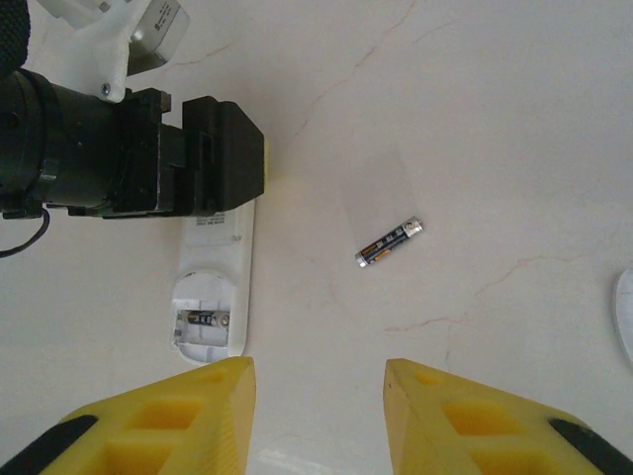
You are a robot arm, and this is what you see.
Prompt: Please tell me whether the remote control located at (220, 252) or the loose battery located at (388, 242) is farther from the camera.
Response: The remote control.

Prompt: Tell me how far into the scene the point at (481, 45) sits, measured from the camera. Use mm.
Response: 230mm.

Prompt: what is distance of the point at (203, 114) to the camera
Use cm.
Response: 20.3cm.

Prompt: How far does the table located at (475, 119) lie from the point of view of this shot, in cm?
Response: 22.4cm.

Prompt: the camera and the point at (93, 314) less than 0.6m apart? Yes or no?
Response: Yes.

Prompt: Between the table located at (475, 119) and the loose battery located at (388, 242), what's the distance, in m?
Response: 0.088m.

